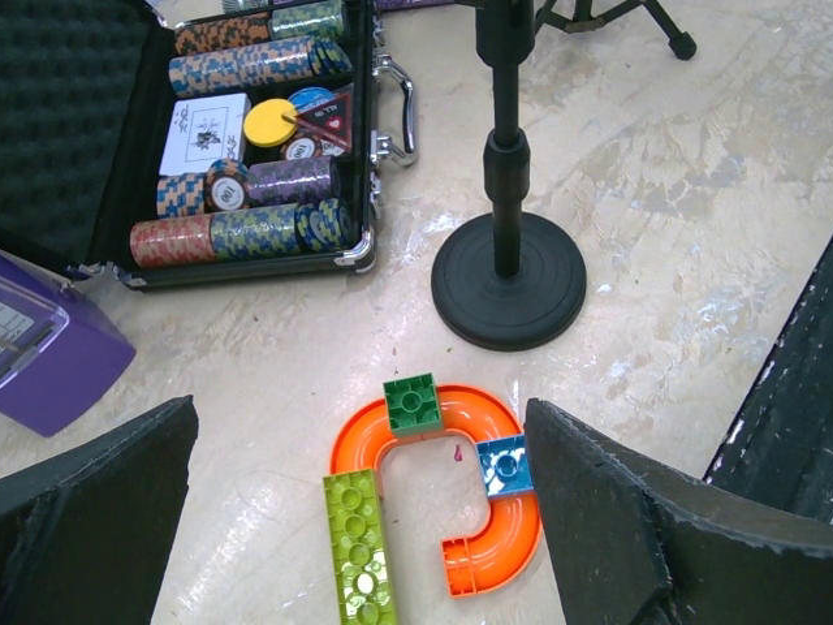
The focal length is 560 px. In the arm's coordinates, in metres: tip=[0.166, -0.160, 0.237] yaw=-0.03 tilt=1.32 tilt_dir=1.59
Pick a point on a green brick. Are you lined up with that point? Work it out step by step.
Green brick: pixel (363, 589)
Spot straight below the gripper: (447, 520)
Error right in the image ≈ -0.047 m
Error up in the image ≈ -0.038 m
Image right, in the arm's axes = (cos(yaw), sin(yaw)) = (cos(-0.03), sin(-0.03)) = (1.000, -0.030)
Image up, in the arm's axes = (-sin(yaw), cos(yaw)) = (0.030, 1.000)
Move = error right × image right + error up × image up = -0.047 × (1.000, -0.030) + (-0.038) × (0.030, 1.000) = (-0.048, -0.037) m
Goal = tip + move = (0.166, -0.160) + (-0.048, -0.037) = (0.118, -0.197) m
Distance to move = √((-0.048)² + (-0.037)²) = 0.061 m
Lined up (within 0.02 m)? 0.061 ≥ 0.02, so no
